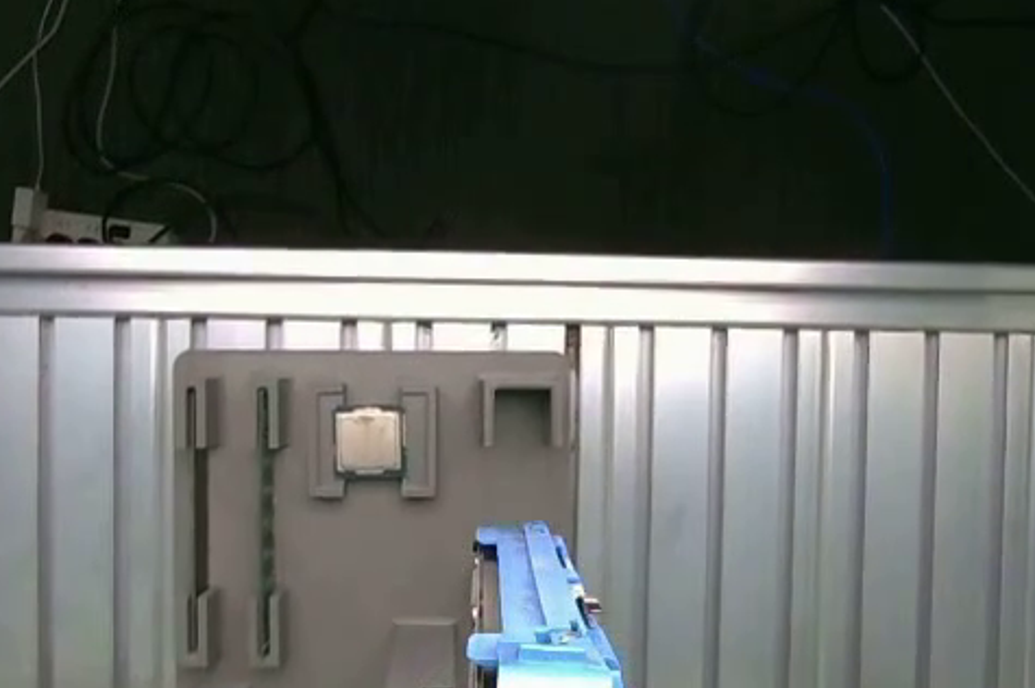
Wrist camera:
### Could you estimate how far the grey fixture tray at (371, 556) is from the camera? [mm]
The depth is 452mm.

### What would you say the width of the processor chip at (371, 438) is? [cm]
3.4cm, roughly.

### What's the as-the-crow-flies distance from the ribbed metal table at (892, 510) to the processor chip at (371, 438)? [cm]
Just about 28.8cm.

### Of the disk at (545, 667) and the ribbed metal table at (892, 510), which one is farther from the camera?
The farther one is the ribbed metal table.

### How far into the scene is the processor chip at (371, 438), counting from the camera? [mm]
Approximately 439mm.

